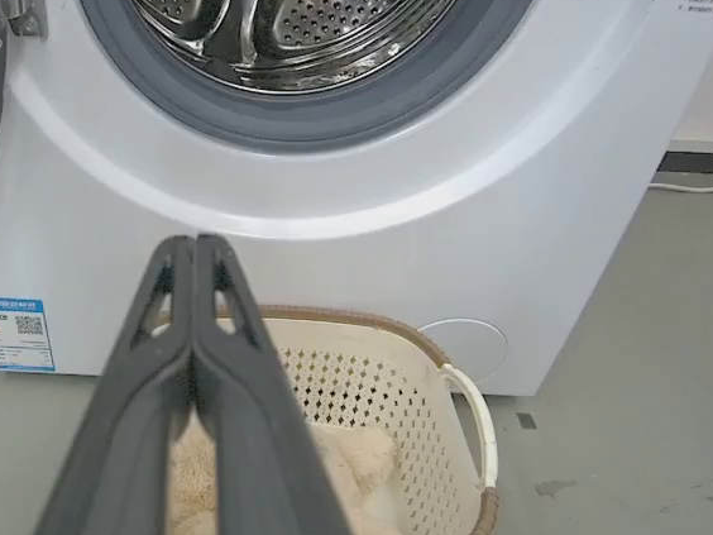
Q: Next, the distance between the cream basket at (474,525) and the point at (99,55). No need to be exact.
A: approximately 18 inches
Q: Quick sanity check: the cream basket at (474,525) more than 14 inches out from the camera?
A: yes
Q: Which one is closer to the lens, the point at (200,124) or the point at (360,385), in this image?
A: the point at (200,124)
